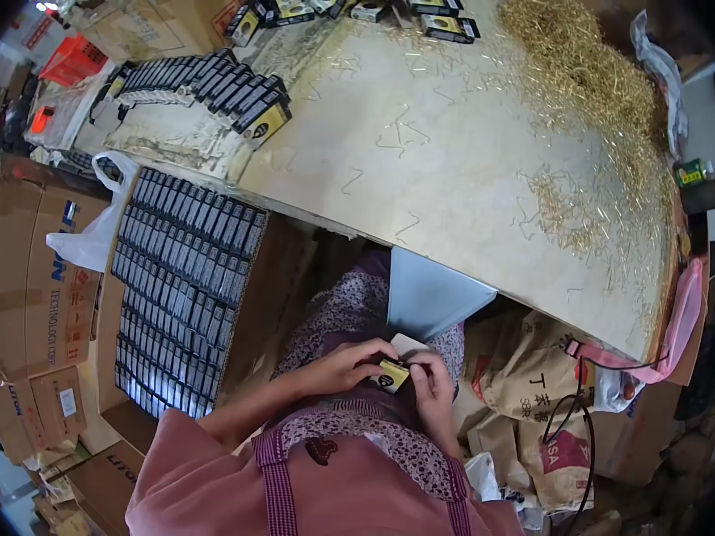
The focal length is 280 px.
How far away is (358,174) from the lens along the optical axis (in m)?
0.324

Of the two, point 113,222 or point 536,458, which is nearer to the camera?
point 113,222

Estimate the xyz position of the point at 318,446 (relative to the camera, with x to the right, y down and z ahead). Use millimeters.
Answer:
(-34, 163, 210)

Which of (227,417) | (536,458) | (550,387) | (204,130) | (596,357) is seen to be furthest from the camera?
(536,458)

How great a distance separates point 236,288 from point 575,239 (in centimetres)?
50.3

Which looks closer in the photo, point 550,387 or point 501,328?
point 550,387

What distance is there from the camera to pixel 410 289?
1.160 ft

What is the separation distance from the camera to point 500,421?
84.6 cm

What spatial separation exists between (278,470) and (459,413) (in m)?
0.989

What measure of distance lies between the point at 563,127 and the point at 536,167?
121 millimetres

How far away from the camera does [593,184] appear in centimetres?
30.9

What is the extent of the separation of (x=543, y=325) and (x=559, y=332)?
66 mm

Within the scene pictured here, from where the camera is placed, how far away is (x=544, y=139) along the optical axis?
1.037 ft

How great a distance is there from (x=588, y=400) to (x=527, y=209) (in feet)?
1.590

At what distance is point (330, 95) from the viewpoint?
1.075 feet

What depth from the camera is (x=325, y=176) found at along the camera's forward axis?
32.5cm

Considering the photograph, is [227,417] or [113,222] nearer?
[227,417]

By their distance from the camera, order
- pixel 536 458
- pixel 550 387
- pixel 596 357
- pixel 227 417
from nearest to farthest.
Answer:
pixel 227 417 → pixel 596 357 → pixel 550 387 → pixel 536 458

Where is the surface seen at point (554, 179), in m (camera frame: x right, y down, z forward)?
(0.291, -0.132, 0.313)

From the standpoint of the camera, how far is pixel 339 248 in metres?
1.023

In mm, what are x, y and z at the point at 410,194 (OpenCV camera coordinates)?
(64, -90, 321)

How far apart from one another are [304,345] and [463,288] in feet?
0.927

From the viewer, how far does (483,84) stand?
0.321 metres
